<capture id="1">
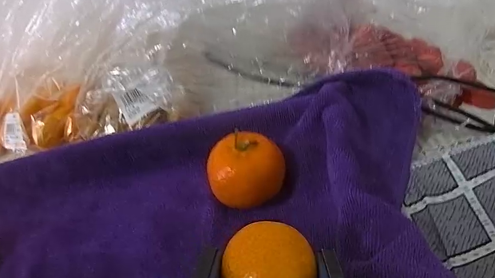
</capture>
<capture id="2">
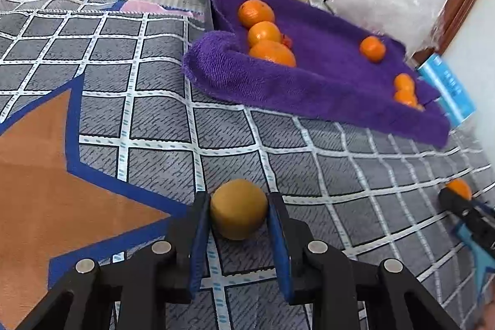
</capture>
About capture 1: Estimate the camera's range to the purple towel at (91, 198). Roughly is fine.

23 centimeters

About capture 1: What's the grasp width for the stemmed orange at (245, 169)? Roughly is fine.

4 centimeters

